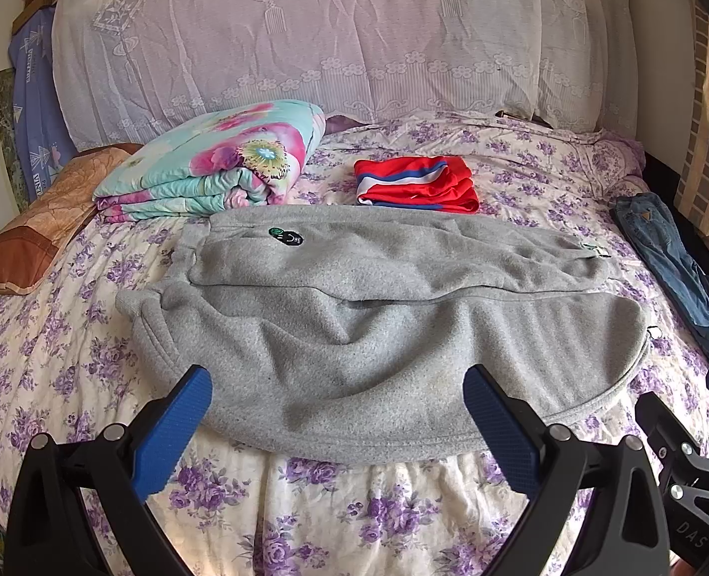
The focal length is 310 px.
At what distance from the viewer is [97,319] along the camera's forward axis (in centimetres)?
29.2

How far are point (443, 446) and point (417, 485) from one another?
0.036 metres

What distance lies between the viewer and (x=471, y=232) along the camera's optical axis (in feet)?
1.399

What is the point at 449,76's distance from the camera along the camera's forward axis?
24.22 inches

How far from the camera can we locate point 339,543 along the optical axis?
0.522 feet

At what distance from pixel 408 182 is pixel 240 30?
0.608 metres

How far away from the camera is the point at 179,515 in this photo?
0.491 feet

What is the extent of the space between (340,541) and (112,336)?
1.074 feet

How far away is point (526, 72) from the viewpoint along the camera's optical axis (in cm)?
55.2

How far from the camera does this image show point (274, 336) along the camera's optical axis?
26.0 cm

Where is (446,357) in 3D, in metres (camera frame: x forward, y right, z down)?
(0.258, 0.082, 0.061)

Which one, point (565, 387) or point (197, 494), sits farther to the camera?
point (565, 387)

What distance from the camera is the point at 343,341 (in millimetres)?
269

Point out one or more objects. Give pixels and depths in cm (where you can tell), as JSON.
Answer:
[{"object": "grey pants", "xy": [379, 315], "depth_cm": 29.9}, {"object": "bed", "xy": [40, 354]}, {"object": "lace-draped headboard", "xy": [339, 45]}]

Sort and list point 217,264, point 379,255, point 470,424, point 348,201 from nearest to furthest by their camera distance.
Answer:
point 470,424
point 217,264
point 379,255
point 348,201

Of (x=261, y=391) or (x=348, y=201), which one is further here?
(x=348, y=201)

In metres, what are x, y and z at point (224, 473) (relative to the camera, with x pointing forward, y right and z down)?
(0.186, -0.095, 0.140)

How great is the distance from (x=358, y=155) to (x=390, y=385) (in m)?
0.583
